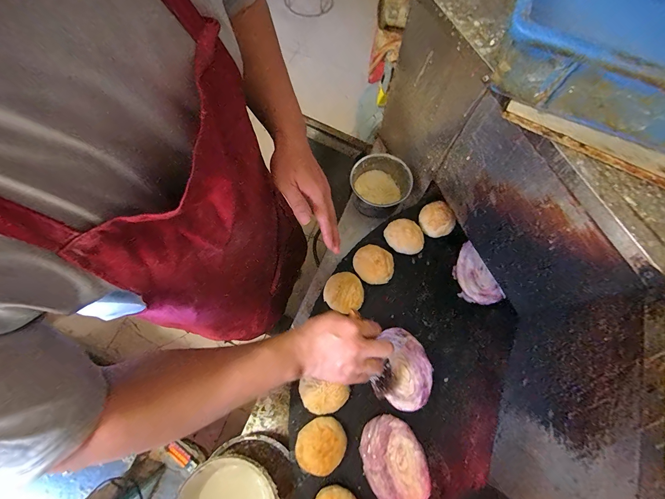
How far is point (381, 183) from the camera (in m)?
0.596
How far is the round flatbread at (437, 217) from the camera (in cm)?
57.8
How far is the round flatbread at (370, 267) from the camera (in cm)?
54.4
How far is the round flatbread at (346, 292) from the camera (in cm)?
52.0
